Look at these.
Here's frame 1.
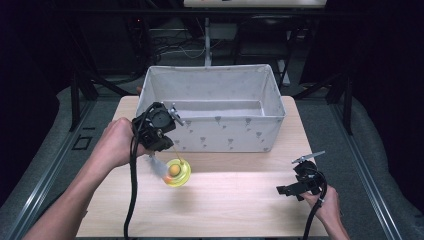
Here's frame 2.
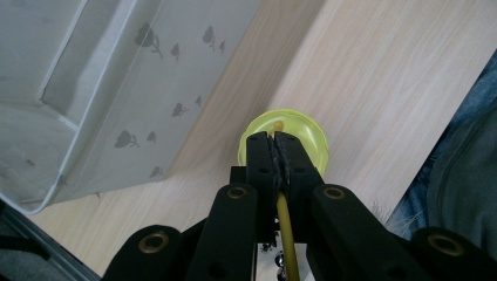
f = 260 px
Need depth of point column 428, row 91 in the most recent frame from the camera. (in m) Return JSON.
{"estimate_m": 0.313}
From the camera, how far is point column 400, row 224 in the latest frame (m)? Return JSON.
{"estimate_m": 0.341}
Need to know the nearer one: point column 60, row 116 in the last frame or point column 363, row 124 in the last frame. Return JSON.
{"estimate": "point column 363, row 124 in the last frame"}
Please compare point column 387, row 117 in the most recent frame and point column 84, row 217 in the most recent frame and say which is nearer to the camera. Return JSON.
{"estimate": "point column 387, row 117 in the most recent frame"}
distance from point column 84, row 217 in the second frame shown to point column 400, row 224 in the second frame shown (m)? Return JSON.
{"estimate_m": 0.479}
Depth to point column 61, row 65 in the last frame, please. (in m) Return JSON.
{"estimate_m": 0.420}
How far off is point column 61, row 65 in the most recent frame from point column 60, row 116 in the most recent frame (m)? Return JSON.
{"estimate_m": 0.086}
